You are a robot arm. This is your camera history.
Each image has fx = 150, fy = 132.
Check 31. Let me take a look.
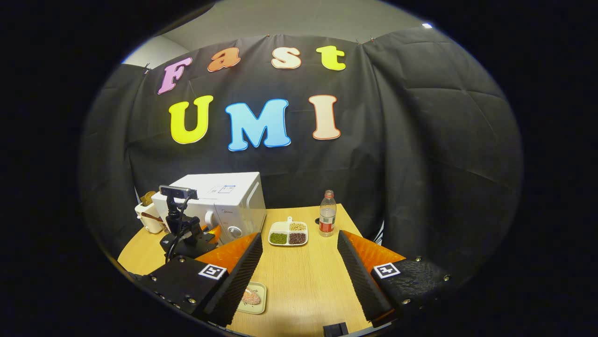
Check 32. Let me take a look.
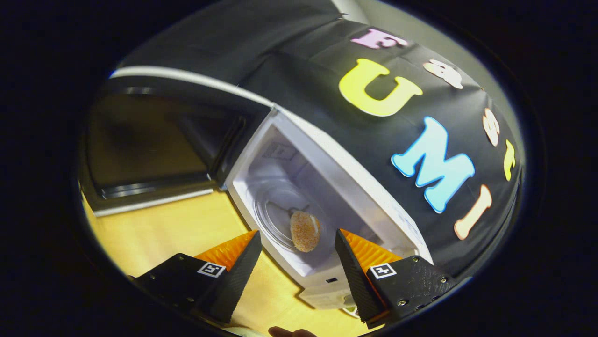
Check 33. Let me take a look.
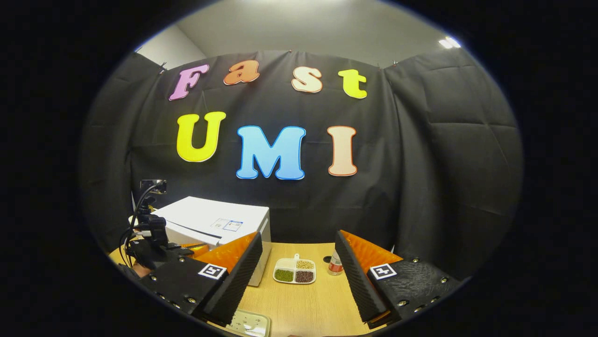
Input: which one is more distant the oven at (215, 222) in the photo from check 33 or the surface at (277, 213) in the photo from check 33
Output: The surface at (277, 213) in the photo from check 33
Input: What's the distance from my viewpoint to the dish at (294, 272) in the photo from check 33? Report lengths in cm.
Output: Approximately 43 cm
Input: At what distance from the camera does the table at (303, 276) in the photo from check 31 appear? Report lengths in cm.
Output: Approximately 35 cm
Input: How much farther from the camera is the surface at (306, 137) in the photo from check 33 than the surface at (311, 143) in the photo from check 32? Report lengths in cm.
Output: 53 cm
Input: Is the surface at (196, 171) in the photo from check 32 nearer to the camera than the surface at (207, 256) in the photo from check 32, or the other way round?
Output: The surface at (207, 256) in the photo from check 32
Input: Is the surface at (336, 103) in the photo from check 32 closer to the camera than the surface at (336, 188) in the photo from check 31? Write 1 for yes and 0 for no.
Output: 1
